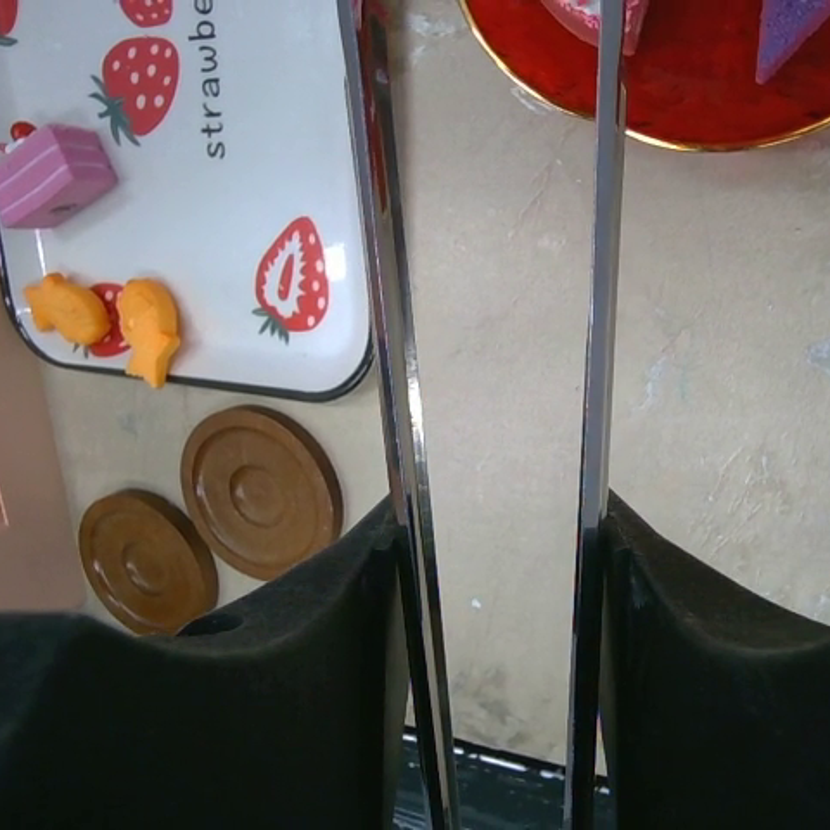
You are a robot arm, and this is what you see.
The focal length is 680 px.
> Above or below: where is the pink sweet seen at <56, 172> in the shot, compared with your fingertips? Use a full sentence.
In the shot, the pink sweet seen at <56, 172> is above the fingertips.
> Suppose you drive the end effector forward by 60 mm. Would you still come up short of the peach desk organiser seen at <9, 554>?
Yep.
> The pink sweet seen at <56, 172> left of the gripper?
Yep.
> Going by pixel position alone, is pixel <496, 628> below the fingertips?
Yep.
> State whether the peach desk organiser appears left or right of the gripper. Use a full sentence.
In the photo, the peach desk organiser is found to the left of the gripper.
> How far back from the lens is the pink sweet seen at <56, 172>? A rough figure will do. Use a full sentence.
The image puts the pink sweet seen at <56, 172> at a depth of 358 mm.
